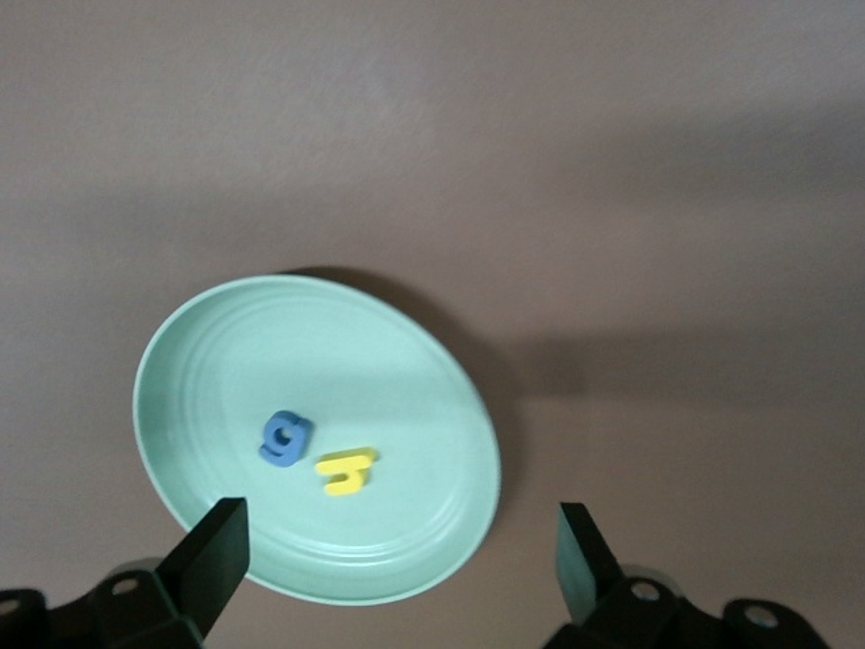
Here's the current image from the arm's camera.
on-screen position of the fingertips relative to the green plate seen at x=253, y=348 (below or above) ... below
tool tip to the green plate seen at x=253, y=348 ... 15.4cm
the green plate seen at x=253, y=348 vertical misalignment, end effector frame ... up 4.2cm
